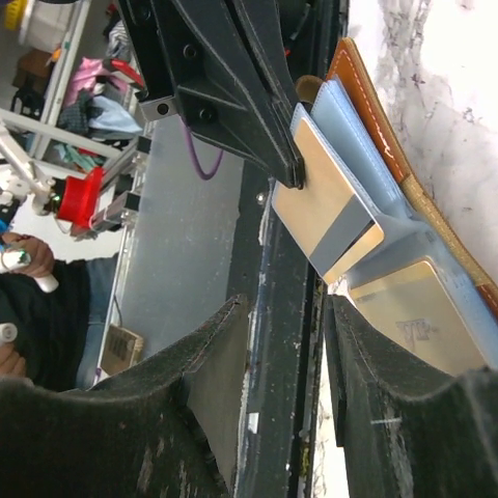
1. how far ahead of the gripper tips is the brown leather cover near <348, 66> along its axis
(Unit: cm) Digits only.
6.2
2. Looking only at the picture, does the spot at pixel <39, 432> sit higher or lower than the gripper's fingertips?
lower
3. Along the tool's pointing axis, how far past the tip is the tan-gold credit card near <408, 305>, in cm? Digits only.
0.7
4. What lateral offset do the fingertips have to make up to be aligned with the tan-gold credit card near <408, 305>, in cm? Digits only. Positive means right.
4.7
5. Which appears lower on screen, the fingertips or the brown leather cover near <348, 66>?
the fingertips
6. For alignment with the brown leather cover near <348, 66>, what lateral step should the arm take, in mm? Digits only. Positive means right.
22
